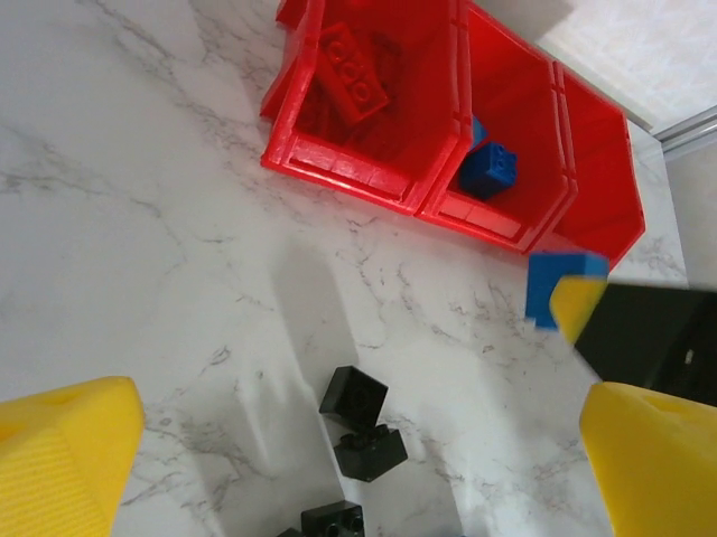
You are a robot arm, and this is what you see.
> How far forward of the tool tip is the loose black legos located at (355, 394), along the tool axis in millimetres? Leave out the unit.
130
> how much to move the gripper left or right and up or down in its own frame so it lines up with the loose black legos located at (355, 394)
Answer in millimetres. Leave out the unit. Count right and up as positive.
(-4, -131)
